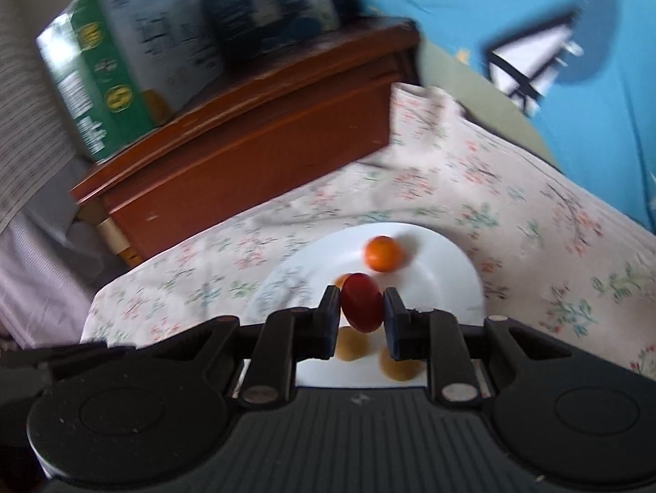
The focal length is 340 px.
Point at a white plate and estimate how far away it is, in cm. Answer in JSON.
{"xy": [438, 275], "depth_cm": 26.5}
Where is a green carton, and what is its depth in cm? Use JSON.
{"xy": [130, 51], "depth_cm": 28.6}
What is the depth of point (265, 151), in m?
0.393
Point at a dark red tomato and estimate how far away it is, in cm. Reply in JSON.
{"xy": [362, 304], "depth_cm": 13.8}
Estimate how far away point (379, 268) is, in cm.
28.4
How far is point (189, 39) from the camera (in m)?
0.443
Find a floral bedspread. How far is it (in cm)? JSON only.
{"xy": [564, 265], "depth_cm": 20.2}
